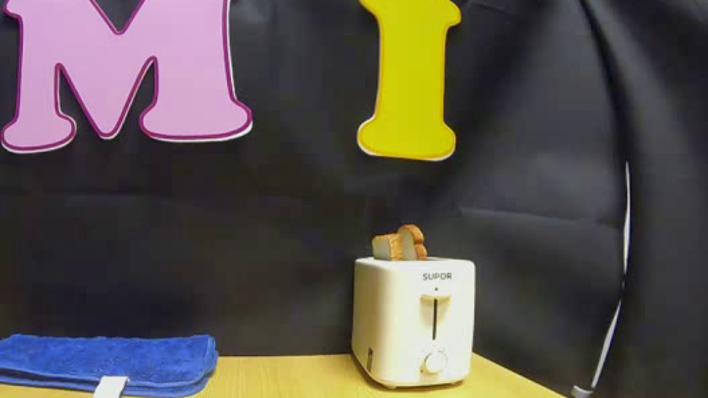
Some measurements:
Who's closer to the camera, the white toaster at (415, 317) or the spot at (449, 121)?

the white toaster at (415, 317)

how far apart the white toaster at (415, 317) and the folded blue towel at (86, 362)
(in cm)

44.2 centimeters

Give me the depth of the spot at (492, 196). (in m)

0.691 meters

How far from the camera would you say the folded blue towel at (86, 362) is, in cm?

45.7 centimeters

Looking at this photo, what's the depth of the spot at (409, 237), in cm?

60.4 centimeters

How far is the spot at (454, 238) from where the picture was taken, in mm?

703 millimeters

